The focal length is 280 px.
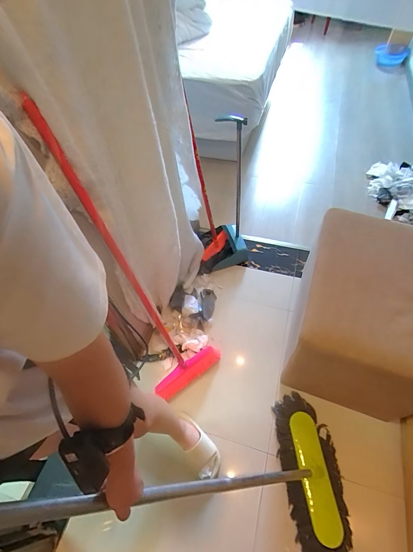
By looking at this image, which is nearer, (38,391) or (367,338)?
(38,391)

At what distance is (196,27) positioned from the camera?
1806mm

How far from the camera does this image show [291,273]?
1.487 meters

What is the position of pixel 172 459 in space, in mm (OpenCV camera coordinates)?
(-122, 658, 1016)

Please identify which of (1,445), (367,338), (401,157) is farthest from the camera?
(401,157)

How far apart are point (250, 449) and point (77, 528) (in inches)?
25.39

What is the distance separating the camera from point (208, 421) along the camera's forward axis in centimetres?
115.8

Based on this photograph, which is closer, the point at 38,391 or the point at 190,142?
the point at 38,391

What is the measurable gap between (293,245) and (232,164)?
2.726ft

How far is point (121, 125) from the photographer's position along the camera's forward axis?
2.322 feet

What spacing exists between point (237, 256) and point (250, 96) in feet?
3.001

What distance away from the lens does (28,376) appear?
34.6 centimetres

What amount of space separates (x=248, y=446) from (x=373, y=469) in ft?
1.455

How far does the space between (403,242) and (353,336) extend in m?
0.442

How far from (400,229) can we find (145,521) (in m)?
1.393

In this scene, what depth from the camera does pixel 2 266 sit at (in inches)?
6.15

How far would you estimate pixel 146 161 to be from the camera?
0.824 m

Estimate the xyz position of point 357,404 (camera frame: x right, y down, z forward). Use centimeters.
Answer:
(56.0, 47.6, 104.6)

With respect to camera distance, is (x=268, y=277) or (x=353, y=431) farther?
(x=268, y=277)

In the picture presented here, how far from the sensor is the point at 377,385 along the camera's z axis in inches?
34.10

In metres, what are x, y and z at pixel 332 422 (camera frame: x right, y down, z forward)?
(0.487, 0.567, 1.092)

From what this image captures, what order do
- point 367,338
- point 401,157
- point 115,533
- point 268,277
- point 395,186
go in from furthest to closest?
1. point 401,157
2. point 395,186
3. point 268,277
4. point 115,533
5. point 367,338

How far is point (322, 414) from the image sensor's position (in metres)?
1.114
